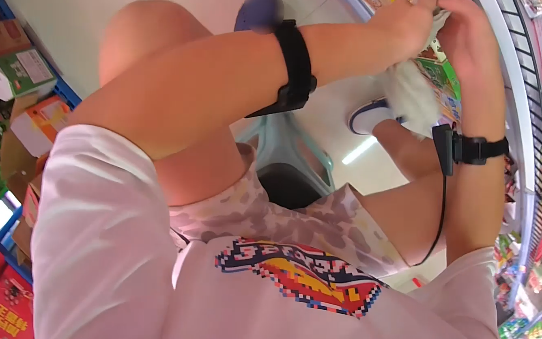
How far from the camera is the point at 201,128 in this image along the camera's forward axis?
183 millimetres

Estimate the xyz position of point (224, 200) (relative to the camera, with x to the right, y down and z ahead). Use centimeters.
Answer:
(-6.3, 4.2, 33.2)

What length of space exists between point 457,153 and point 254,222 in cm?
32.7

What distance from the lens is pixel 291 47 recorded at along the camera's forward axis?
169 millimetres

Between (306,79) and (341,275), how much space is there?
24.6 cm

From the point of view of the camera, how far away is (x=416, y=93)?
0.253m

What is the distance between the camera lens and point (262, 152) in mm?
600

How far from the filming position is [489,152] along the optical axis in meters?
0.221

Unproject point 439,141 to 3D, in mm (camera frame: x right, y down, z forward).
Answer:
(229, -36, 282)

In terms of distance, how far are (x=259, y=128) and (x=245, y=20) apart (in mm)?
317

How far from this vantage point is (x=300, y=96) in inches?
8.06

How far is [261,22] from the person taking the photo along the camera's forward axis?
24.15 inches

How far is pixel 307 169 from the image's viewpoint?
58.8 cm

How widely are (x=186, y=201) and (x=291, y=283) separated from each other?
0.152m

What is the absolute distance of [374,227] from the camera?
0.401 metres

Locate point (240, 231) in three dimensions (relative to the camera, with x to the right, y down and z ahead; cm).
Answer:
(-4.8, 9.7, 37.8)
